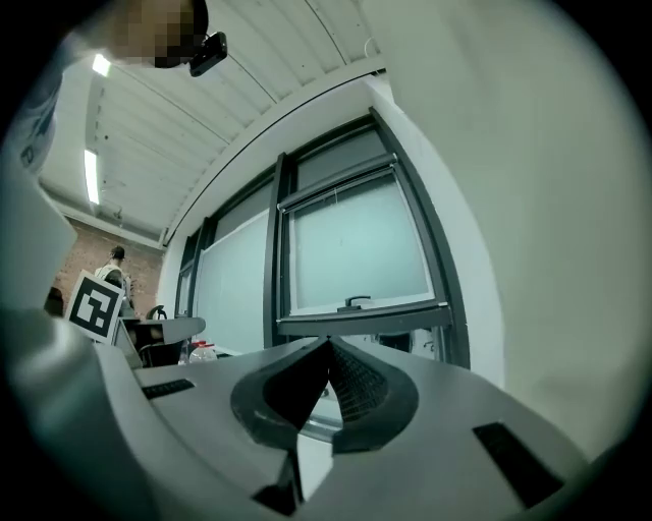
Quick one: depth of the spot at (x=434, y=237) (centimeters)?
Around 54.4 centimeters.
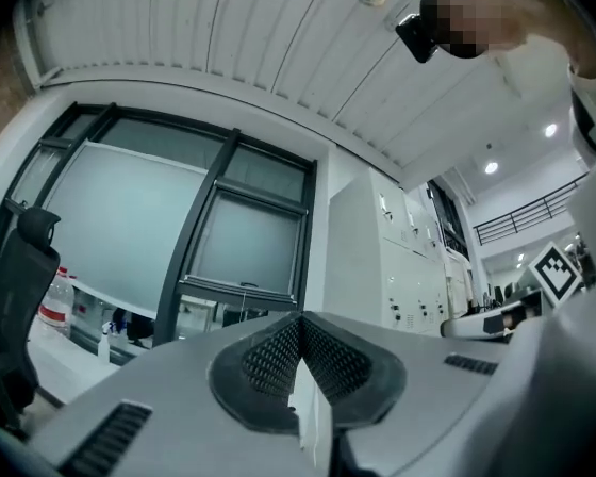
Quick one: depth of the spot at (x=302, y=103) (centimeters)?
Around 141.2 centimeters.
